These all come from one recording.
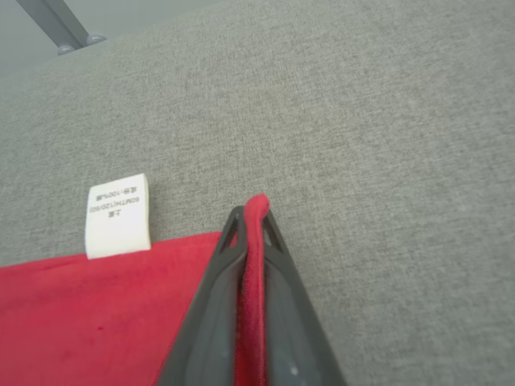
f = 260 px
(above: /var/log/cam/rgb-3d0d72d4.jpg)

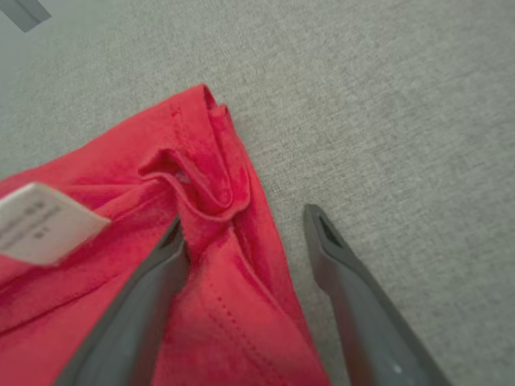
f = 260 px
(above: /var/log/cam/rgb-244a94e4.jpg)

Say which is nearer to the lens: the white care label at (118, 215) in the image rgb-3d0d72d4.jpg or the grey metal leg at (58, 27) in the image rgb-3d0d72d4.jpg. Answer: the white care label
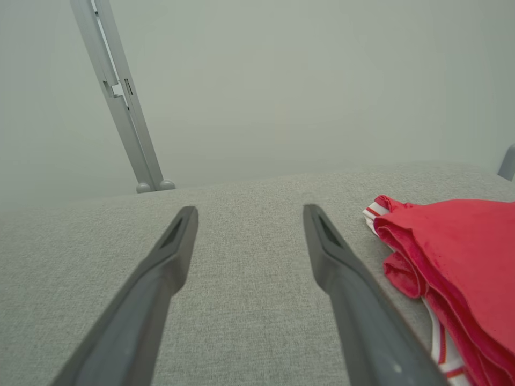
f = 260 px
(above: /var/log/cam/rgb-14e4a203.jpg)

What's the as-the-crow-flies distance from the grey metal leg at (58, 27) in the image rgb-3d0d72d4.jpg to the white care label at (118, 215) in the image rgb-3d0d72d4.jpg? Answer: 55.7 centimeters
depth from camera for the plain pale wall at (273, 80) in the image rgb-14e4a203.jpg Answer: 60.3 centimeters
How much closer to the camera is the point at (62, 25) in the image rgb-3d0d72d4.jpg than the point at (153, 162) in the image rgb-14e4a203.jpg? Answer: 24.5 centimeters
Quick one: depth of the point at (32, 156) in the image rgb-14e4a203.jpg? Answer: 65.3 centimeters
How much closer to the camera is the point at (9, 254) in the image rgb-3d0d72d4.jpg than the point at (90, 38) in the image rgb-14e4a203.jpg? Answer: 41.4 centimeters
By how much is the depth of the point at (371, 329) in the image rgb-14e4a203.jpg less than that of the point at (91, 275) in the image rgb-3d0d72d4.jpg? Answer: 3.8 centimeters
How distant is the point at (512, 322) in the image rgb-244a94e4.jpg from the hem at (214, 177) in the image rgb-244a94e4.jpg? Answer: 10.5 centimeters
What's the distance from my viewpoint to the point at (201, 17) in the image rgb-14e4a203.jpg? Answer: 53.0 centimeters
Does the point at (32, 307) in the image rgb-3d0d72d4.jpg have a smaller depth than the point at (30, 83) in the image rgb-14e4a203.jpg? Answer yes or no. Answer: yes
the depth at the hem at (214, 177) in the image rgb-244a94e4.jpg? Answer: 10.1 centimeters
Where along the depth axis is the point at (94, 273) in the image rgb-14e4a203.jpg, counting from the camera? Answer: 25.1 centimeters
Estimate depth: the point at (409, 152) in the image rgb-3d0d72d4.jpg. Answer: 11.3 centimeters
